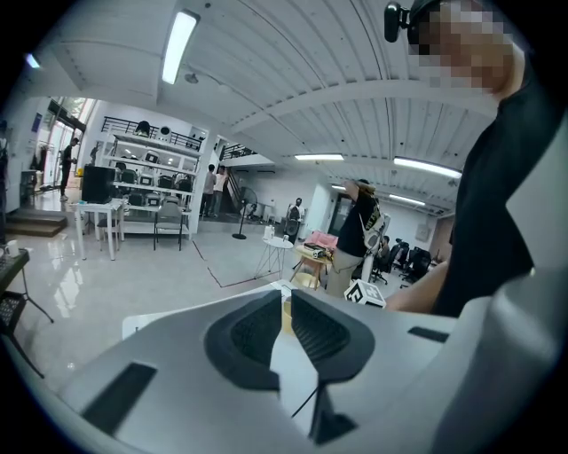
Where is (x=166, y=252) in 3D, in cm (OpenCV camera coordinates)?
(-204.2, 46.4, 184.8)

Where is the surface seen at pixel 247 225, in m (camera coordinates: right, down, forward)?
(-1.195, 0.005, 4.161)

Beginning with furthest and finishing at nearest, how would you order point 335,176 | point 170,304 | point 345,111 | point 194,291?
point 335,176, point 345,111, point 194,291, point 170,304

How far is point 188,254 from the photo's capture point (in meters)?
2.040

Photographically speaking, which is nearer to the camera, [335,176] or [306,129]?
[306,129]

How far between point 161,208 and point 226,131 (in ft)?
7.667

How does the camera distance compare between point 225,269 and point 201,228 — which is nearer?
point 225,269

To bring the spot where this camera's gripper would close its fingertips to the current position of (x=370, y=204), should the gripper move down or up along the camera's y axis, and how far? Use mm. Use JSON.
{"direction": "up", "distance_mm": 275}

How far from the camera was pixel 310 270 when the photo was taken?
8.737 ft

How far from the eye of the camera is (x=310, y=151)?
325.2 cm

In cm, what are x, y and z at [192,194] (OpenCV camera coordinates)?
(-187.4, -62.6, 236.4)

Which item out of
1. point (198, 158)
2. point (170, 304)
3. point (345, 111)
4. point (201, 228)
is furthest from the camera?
point (201, 228)

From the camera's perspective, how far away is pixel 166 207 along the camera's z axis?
2.015 metres

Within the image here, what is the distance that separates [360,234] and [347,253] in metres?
0.245

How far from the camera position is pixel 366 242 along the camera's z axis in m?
1.251

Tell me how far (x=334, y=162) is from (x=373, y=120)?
2.170 m

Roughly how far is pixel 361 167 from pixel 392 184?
4.813 ft

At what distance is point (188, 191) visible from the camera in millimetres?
2346

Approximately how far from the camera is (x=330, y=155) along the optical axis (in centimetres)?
248.3

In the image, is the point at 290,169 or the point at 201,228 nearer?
the point at 201,228

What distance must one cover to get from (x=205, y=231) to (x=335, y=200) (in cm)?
468.6

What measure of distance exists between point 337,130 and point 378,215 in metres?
1.913

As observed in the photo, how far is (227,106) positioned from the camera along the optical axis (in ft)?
6.564

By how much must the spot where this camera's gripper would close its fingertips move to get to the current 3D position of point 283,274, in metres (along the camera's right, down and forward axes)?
(-0.031, 0.834, 2.226)

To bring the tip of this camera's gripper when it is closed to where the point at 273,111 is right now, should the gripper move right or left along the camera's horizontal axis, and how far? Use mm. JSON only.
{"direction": "left", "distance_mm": 193}

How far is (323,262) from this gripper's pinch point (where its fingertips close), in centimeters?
150.8

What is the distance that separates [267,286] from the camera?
27.09 inches
